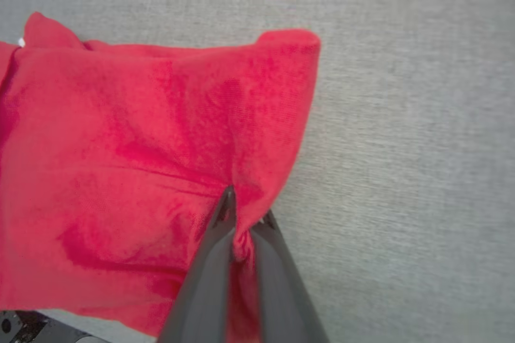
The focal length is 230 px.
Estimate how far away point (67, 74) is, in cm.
13.9
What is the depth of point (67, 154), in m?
0.130
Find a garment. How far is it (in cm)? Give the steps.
Location: (120, 157)
Edge pixels: (107, 319), (137, 45)
Size in the image = √((137 − 107)² + (319 − 45)²) = 276 px
Real size ≈ 16.8 cm
Distance = focal length × real size / size in the image = 230 × 16.8 / 276 = 14.0 cm
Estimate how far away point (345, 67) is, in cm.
12.5
